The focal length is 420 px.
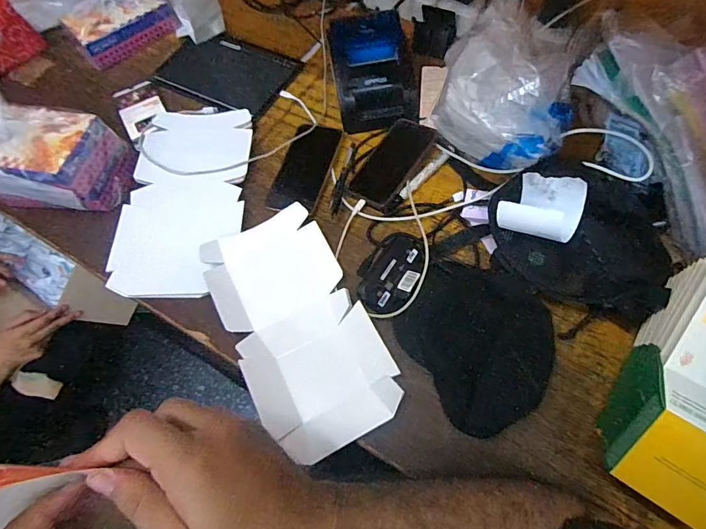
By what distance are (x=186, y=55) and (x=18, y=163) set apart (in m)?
0.377

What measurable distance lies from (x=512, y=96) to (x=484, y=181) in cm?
24.4

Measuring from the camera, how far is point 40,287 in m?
0.985

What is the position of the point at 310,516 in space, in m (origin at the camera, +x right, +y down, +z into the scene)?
(-0.026, 0.159, 0.270)

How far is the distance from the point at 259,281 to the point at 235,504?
0.368 metres

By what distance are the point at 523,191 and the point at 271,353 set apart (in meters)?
0.396

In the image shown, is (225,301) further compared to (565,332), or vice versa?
(225,301)

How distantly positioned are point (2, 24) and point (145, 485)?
0.929 meters

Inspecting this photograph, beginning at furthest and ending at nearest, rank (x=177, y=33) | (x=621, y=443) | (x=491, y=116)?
(x=177, y=33), (x=491, y=116), (x=621, y=443)

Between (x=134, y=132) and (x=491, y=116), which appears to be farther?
(x=134, y=132)

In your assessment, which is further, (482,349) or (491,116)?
(482,349)

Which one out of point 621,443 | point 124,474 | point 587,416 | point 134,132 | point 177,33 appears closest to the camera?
point 124,474

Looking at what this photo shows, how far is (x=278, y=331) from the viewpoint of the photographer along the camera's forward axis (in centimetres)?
57.5

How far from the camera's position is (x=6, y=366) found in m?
0.898

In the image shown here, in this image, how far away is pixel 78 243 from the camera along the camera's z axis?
70.8 cm

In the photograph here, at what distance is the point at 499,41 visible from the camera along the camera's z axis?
474 millimetres

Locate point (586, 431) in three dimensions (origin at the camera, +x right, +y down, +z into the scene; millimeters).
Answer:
(270, 193, 478)

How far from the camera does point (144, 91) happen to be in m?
0.786

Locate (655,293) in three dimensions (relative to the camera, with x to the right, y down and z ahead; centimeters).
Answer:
(38.2, 3.7, 51.4)

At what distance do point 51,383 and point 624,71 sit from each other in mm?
1194

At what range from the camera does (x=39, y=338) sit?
3.010ft

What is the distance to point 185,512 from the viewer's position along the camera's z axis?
0.251 m

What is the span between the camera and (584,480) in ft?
1.502
